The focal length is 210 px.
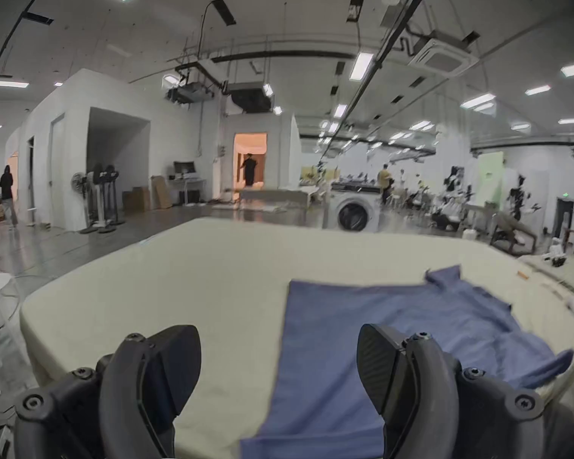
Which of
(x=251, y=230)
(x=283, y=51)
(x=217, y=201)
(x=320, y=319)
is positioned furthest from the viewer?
(x=217, y=201)

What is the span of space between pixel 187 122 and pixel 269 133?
275.8 centimetres

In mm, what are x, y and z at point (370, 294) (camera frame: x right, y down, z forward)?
(223, 173, 528)

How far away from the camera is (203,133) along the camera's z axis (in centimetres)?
621.3

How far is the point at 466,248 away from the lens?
0.989 metres

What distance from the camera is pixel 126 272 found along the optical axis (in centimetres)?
52.1

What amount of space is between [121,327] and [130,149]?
611.9cm

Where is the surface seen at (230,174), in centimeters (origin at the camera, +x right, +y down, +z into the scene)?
(-198.0, -192.3, 715.7)

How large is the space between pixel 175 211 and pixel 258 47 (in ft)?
18.863

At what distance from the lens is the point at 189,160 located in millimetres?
6277

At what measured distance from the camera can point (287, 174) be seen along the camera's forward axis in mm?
7092

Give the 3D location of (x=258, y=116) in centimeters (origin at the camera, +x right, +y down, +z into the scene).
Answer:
(-96.6, -389.8, 665.2)

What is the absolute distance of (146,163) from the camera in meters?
4.556

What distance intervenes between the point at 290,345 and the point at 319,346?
0.053 m

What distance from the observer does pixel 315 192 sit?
7.162 feet

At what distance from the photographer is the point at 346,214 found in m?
2.335

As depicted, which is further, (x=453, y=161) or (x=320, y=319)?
(x=453, y=161)

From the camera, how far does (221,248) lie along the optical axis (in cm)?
82.0

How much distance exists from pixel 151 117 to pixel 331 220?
17.090 ft

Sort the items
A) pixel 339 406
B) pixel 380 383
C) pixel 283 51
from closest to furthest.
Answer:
pixel 380 383 < pixel 339 406 < pixel 283 51

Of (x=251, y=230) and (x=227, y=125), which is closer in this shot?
(x=251, y=230)

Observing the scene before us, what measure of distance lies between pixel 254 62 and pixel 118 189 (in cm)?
640.0
